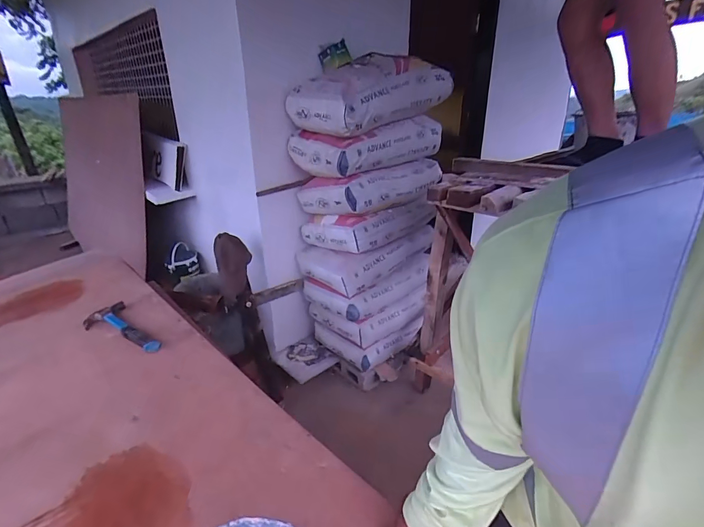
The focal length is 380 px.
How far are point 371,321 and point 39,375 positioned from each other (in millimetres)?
1100

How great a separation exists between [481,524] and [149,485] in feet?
1.884

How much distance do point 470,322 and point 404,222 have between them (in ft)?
4.574

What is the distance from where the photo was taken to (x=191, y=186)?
6.501 feet

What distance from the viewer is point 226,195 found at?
2025 millimetres

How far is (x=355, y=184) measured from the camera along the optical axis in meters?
1.378

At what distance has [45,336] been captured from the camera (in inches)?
44.55

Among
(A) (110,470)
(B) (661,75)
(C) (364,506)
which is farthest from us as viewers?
(B) (661,75)

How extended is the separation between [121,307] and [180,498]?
29.60 inches

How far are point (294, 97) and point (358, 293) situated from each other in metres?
0.768

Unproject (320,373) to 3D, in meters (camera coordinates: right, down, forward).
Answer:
(-0.145, 0.510, 1.771)

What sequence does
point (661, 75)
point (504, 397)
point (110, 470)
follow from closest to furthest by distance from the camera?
point (504, 397) → point (110, 470) → point (661, 75)

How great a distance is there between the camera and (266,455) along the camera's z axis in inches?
28.64

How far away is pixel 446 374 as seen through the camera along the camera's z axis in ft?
5.196

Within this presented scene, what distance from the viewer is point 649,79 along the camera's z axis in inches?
41.32

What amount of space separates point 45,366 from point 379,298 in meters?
1.119

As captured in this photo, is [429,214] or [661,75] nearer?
[661,75]

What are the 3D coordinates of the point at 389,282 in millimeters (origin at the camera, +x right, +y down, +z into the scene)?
(161, 81, 1637)

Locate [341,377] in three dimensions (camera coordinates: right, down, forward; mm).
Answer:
(-49, 530, 1770)

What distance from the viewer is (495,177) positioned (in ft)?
3.784

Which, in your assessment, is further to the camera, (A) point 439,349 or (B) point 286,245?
(B) point 286,245

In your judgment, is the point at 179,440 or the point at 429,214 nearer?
the point at 179,440

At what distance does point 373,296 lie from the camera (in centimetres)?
159.1
